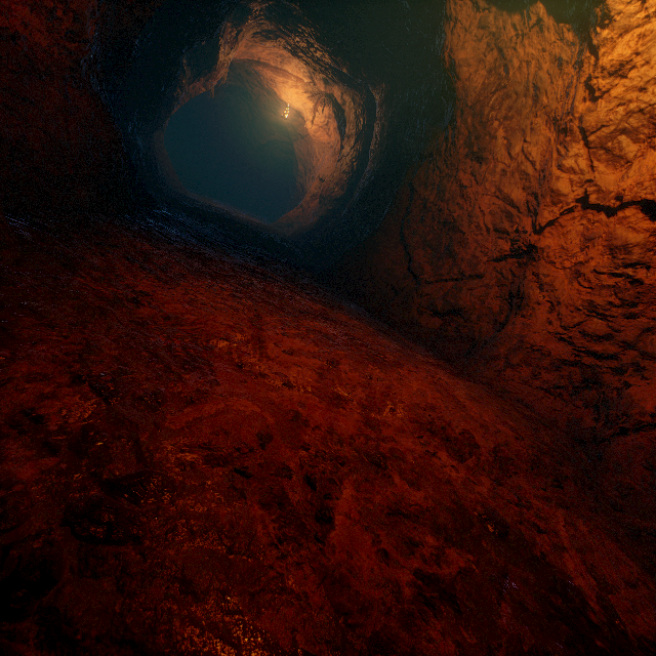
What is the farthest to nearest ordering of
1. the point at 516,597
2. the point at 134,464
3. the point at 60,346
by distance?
the point at 60,346
the point at 516,597
the point at 134,464

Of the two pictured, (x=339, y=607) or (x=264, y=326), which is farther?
(x=264, y=326)

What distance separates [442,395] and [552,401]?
62.6 inches

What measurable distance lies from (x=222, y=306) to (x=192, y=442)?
1641 millimetres

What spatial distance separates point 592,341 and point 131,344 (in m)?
4.07

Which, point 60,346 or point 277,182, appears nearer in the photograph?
point 60,346

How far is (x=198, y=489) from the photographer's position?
3.78 ft

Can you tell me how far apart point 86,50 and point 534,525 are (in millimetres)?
5280

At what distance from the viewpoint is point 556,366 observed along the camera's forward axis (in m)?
3.49

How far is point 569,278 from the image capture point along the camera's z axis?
3.59m

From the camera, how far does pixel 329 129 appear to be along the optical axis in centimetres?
1198

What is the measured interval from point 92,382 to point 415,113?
26.2 ft

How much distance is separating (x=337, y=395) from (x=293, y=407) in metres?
0.49

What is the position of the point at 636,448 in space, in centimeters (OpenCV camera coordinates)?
(241, 94, 257)

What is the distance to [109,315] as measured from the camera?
1895 millimetres

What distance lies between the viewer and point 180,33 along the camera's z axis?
580 cm

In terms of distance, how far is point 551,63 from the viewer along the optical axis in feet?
12.6

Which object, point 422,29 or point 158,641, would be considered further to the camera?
point 422,29

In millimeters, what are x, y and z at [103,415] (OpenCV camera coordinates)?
(-851, 332, 1241)

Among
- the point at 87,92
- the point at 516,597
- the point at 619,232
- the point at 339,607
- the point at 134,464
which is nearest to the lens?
the point at 339,607

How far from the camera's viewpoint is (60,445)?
107 cm

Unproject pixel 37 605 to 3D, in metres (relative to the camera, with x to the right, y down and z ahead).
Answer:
(-0.64, 0.61, 0.72)

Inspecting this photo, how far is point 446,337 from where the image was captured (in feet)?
15.8
